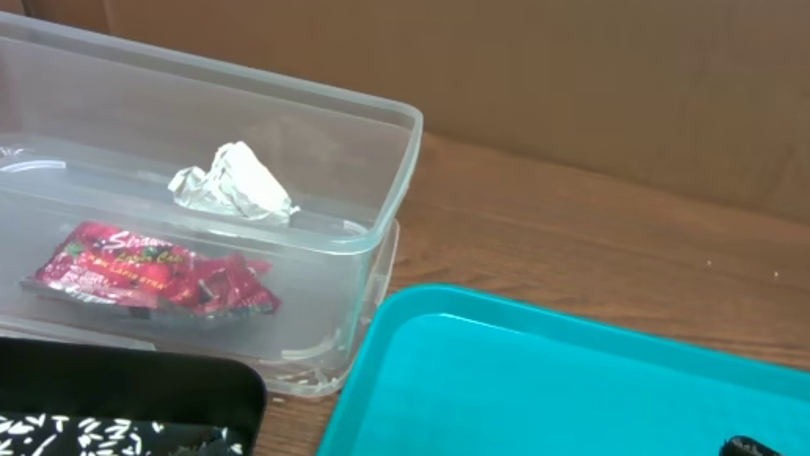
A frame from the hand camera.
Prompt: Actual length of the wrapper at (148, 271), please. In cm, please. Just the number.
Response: 11.0

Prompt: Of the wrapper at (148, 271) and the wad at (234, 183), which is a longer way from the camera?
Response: wad

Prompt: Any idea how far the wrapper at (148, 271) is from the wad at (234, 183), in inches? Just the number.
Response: 4.3

